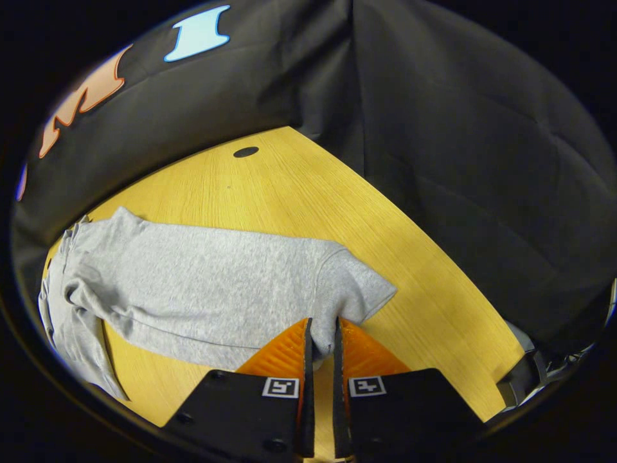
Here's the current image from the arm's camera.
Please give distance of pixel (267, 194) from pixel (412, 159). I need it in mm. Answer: About 449 mm, straight-line.
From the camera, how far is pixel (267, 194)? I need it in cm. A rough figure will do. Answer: That's 27 cm.
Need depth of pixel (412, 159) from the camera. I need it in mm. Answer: It's about 497 mm away.
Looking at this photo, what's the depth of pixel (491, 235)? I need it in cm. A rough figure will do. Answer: Around 38 cm.
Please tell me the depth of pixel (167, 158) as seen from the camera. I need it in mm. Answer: It's roughly 413 mm from the lens.
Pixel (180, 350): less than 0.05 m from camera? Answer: no
